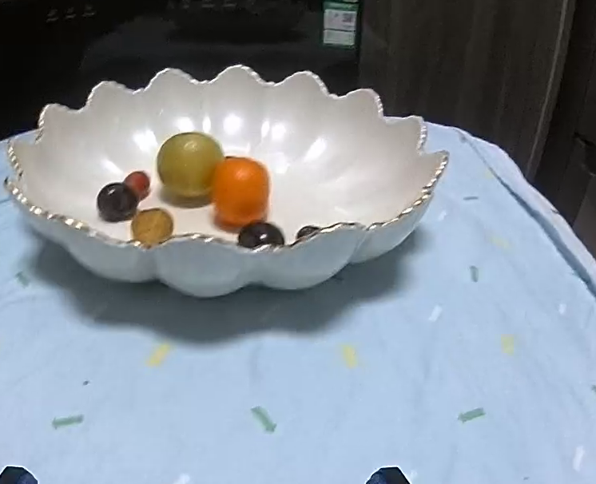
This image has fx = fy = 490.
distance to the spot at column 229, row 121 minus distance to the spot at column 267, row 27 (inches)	-7.8
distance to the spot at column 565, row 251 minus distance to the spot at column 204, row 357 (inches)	4.3
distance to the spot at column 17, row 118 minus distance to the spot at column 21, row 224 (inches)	12.8
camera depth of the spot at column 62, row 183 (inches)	12.2
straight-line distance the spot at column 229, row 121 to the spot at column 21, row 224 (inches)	7.6
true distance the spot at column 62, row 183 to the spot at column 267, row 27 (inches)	16.1
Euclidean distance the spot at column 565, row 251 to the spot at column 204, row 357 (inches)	11.0
